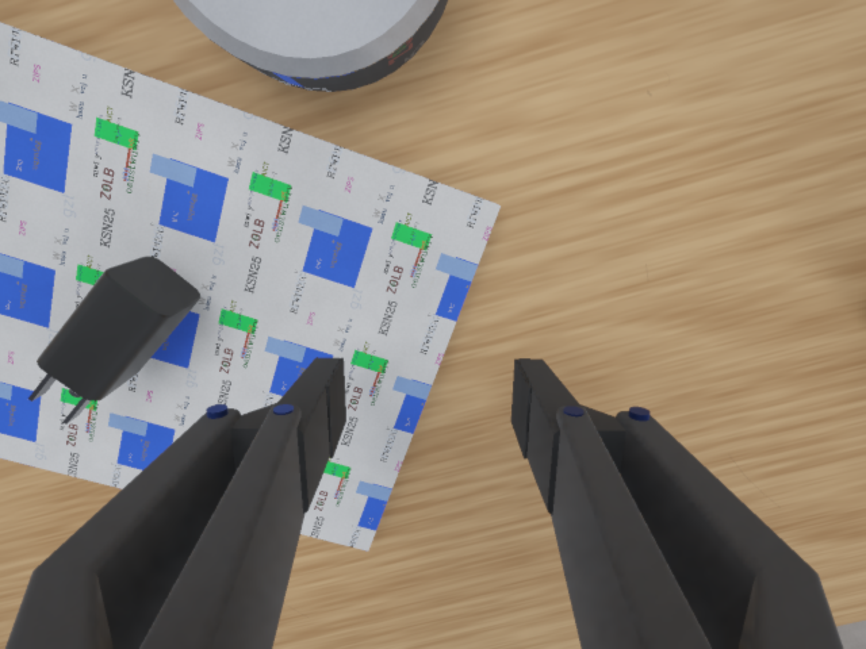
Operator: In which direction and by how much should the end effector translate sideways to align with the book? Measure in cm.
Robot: 6.2 cm to the left.
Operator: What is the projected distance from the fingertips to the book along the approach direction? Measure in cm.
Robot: Roughly 2.6 cm ahead of the tips.
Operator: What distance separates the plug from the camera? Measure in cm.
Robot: It's about 14.5 cm away.
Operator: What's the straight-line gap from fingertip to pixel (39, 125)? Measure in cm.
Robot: Looks like 15.1 cm.
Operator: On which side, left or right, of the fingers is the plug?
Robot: Pretty sure it's left.
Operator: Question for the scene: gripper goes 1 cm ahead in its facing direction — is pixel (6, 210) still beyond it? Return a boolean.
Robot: True
